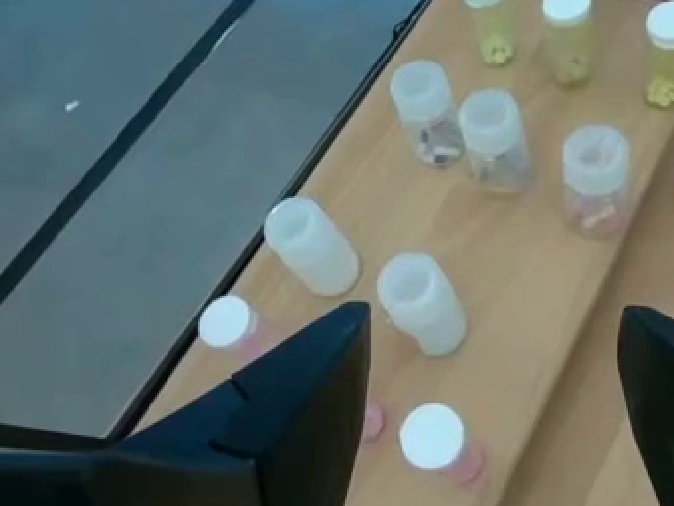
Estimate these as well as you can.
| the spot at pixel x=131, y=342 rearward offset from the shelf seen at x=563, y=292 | 4.2 ft |
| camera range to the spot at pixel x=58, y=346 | 5.5 ft |
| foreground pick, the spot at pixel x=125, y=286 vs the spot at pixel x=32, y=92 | the spot at pixel x=125, y=286 |
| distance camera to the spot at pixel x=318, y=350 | 0.3 ft |
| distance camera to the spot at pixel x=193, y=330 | 1.4 ft |
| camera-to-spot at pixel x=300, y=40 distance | 6.2 ft |
